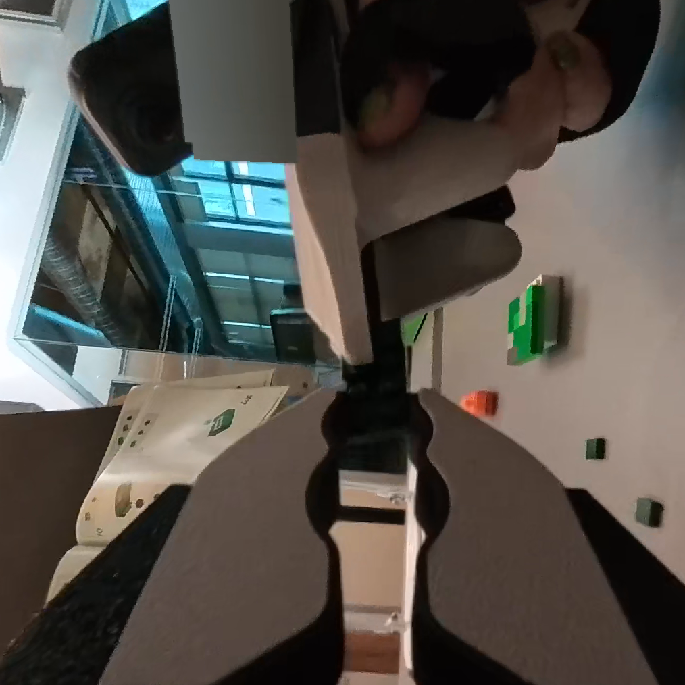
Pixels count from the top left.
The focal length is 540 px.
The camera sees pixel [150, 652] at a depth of 0.06 m.
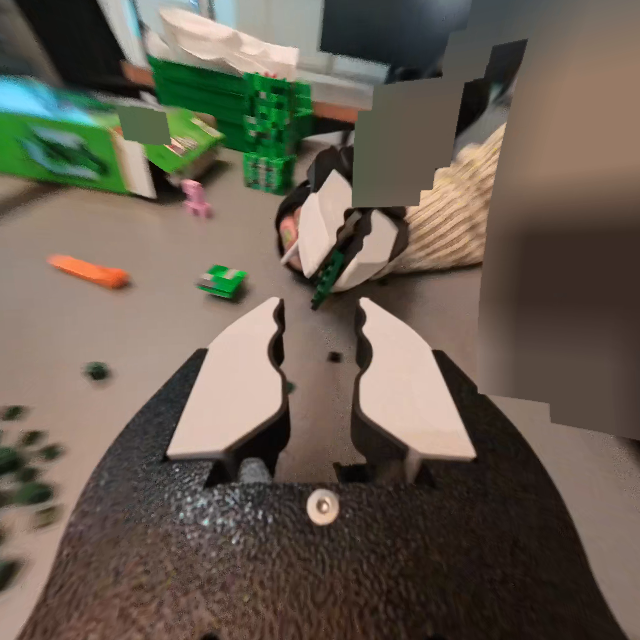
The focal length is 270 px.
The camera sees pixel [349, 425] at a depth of 0.18 m.
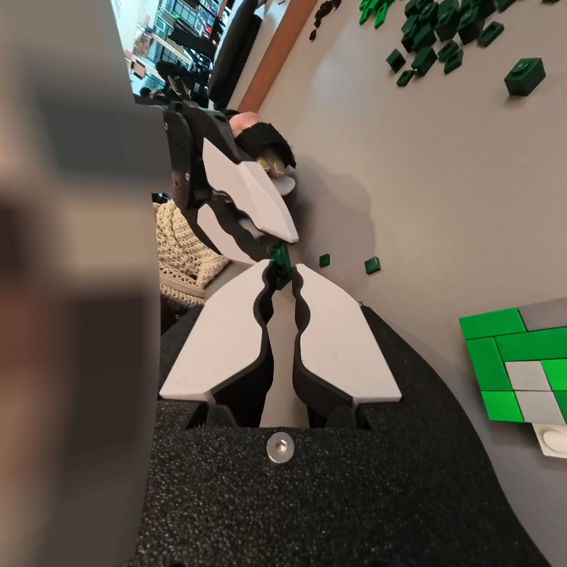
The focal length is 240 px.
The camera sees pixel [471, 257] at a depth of 0.10 m.
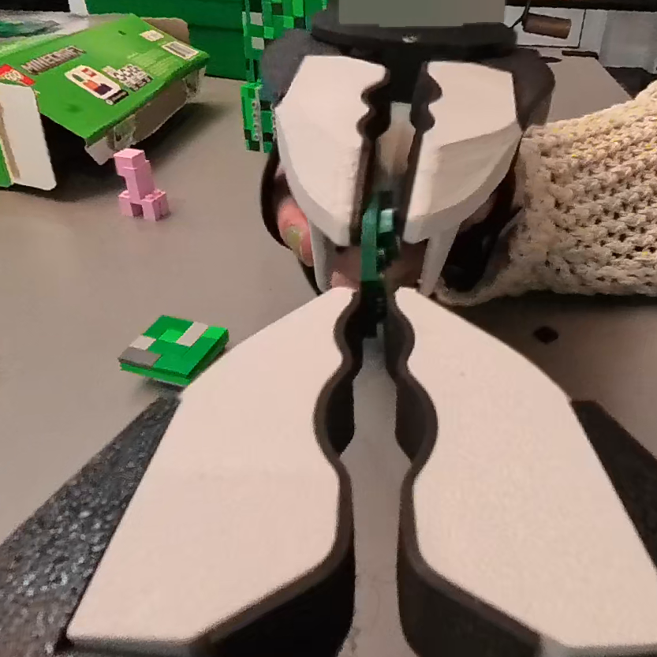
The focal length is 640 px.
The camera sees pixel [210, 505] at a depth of 0.08 m.
